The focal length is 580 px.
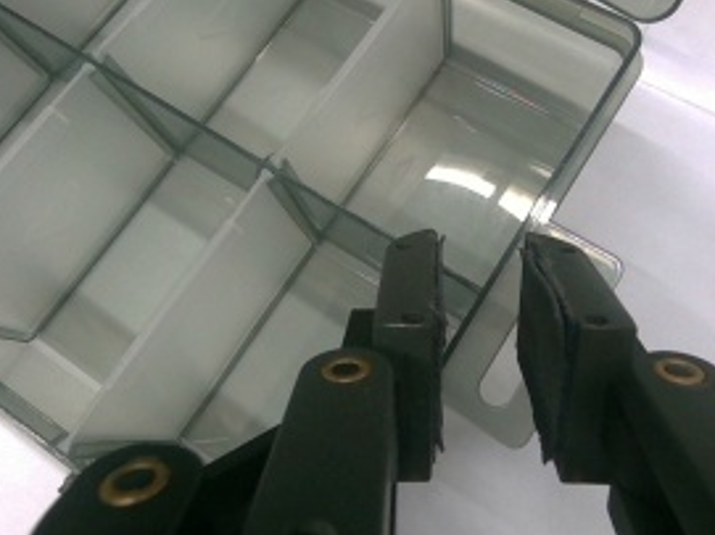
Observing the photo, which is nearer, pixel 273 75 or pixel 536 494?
pixel 536 494

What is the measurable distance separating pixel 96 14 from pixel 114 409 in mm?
128

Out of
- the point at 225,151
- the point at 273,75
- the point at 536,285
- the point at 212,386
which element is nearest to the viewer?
the point at 536,285

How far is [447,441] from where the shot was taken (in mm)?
135

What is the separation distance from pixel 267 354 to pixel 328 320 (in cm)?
1.7

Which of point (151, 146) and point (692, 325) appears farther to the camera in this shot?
point (151, 146)

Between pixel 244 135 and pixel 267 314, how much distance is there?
5.2 centimetres

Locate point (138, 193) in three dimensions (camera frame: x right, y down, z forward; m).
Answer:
(-0.058, -0.020, 0.162)

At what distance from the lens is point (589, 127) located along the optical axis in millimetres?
103

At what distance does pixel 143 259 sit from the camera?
160 millimetres

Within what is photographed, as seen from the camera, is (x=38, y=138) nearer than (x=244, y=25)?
Yes

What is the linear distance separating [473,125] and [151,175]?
8.8cm

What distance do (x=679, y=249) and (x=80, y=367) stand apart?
156 mm

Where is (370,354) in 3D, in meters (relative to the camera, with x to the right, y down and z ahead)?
(0.002, 0.011, 0.074)

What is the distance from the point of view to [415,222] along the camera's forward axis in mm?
150

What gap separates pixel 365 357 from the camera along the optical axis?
0.239 ft

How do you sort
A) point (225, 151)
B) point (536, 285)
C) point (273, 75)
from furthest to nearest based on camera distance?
point (273, 75) → point (225, 151) → point (536, 285)

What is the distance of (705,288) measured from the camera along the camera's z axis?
13.4cm

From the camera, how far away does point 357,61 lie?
120 millimetres

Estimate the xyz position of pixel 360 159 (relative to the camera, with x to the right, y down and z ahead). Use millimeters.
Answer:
(1, -28, 149)

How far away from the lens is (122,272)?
0.16 metres

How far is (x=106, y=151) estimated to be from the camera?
0.14m

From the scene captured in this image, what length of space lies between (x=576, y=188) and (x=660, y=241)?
2.6cm
